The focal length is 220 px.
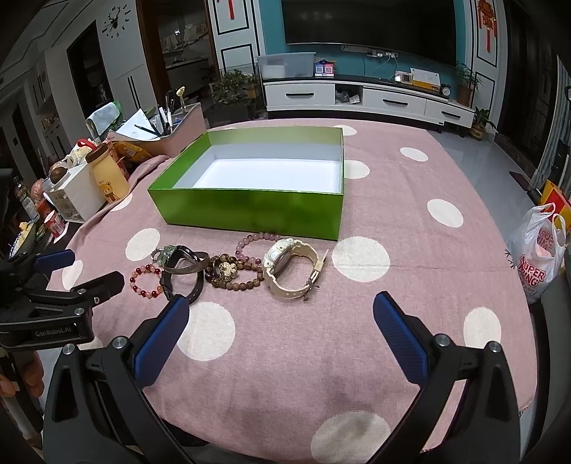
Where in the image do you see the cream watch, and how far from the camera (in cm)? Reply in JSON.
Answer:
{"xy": [291, 270], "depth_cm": 25.3}

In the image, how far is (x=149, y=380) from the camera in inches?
2.30

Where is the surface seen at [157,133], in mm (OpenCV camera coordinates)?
(-330, -261, 472)

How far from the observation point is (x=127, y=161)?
0.48 meters

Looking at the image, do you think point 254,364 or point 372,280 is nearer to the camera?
point 254,364

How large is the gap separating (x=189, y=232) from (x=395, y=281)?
0.29 meters

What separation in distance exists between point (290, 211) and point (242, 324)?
137 millimetres

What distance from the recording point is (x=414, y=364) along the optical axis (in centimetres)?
6.0

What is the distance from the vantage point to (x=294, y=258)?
264mm

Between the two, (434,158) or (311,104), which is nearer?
(434,158)

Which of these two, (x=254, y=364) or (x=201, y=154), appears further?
(x=201, y=154)

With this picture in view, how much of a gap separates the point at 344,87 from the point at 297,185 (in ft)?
5.80

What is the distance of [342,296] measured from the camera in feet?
0.73

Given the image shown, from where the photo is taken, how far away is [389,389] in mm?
147

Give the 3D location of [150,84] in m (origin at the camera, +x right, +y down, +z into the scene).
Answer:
(-1.592, -1.781, 1.833)

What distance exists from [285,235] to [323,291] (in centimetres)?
9.4

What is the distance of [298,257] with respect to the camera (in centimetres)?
26.4

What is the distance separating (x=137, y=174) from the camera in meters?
0.46
